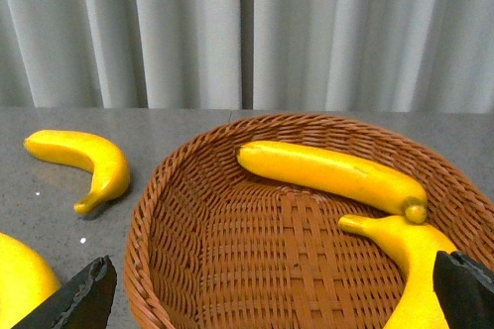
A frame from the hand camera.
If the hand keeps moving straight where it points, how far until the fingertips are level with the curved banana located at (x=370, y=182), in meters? Estimated 0.224 meters.
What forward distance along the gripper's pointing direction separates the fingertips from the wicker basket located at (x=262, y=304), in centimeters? Close to 12.1 centimeters.
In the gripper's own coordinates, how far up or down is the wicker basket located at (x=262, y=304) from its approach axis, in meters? You'd move 0.150 meters down.
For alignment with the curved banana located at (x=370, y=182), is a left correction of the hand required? nope
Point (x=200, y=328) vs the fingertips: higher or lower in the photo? Point (x=200, y=328) is lower in the photo.
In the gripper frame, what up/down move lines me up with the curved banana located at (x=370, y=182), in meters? Shift 0.111 meters down.
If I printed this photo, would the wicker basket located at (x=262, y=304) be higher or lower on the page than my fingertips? The wicker basket located at (x=262, y=304) is lower in the photo.
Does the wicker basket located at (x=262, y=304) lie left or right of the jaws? That's right.
